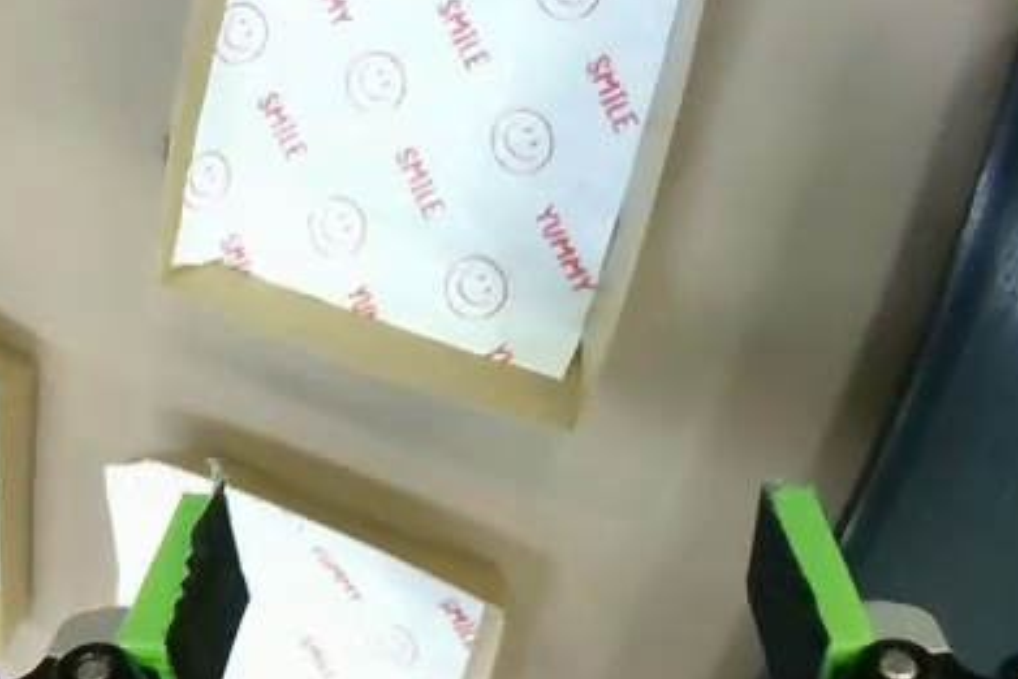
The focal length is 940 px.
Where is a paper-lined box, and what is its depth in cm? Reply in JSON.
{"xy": [449, 6], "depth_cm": 24.8}
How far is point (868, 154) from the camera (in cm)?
22.5
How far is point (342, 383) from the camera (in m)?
0.285
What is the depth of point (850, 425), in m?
0.241
